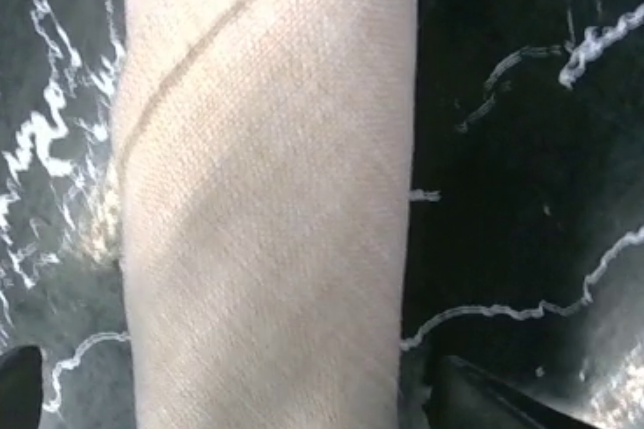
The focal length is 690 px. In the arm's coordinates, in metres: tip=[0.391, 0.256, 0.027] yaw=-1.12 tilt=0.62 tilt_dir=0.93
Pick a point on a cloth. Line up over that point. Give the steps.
Cloth: at (263, 105)
Where the gripper would land: (229, 368)
Gap right in the image ≈ 0.014 m
Gap up in the image ≈ 0.057 m
Image right, in the arm's axes = (cos(yaw), sin(yaw)) = (cos(-1.12), sin(-1.12)) = (0.436, -0.900)
Image up, in the arm's axes = (-sin(yaw), cos(yaw)) = (0.900, 0.436)
Move = gap right * image right + gap up * image up = 0.014 * (0.436, -0.900) + 0.057 * (0.900, 0.436) = (0.057, 0.012) m
Goal = tip + move = (0.391, 0.256) + (0.057, 0.012) = (0.448, 0.268) m
Length of the move = sqrt(0.057^2 + 0.012^2) = 0.058 m
Lined up before the move (within 0.02 m)? 0.058 >= 0.02, so no
